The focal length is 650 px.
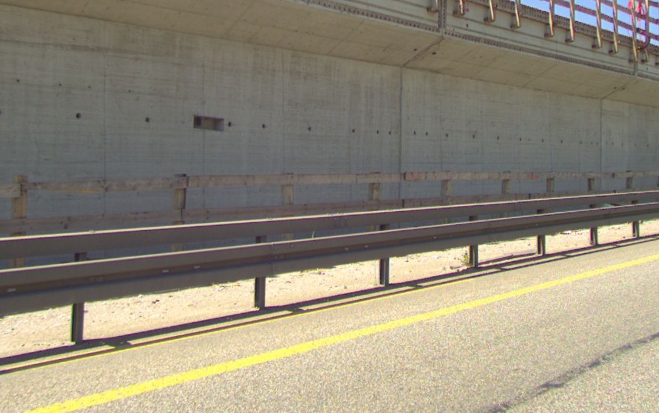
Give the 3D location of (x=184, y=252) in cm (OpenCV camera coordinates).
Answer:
(-229, 70, 1018)

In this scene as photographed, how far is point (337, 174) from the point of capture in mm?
12635

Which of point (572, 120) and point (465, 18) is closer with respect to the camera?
point (465, 18)

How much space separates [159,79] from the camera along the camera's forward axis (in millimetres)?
9761

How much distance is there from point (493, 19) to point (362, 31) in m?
3.97

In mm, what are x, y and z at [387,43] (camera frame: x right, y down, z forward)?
(1135, -3095, 12836)

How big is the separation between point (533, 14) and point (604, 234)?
534cm

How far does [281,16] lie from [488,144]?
7.62 m

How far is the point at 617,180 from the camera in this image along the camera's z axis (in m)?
21.9

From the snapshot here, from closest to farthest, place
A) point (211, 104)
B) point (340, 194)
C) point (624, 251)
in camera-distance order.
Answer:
point (211, 104) < point (624, 251) < point (340, 194)

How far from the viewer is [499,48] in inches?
591

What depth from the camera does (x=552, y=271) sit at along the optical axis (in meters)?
9.22

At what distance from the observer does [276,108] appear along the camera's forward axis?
11.5m

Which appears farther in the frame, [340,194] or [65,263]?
[340,194]

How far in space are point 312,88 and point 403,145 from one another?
2853 millimetres

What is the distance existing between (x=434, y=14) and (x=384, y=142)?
2.66m

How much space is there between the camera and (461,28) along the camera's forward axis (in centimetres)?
1378

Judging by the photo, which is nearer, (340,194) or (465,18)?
(340,194)

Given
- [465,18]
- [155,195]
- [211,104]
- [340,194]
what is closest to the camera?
[155,195]

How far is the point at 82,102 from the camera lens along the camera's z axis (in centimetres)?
888

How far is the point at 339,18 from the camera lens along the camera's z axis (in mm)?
11312

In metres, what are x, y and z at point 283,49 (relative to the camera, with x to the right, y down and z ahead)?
(-0.83, -2.71, 11.57)

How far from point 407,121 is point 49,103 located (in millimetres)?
7852
